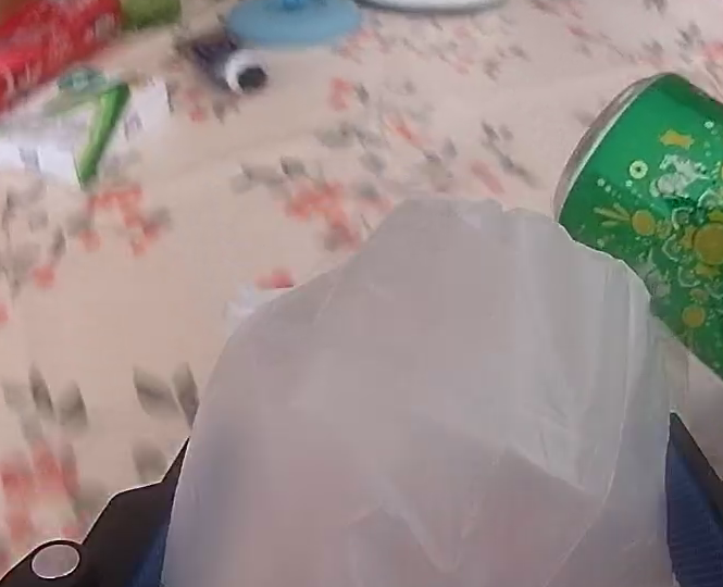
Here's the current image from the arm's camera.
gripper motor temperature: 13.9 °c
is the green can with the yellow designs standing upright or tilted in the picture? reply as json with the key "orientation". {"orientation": "tilted"}
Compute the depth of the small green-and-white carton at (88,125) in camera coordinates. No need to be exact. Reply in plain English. Roughly 12 in from the viewpoint.
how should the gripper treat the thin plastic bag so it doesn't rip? grip it gently and move slowly
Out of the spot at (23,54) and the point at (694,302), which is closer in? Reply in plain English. That would be the point at (694,302).
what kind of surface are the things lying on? a pale cloth with a floral print
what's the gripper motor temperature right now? 13.9 °c
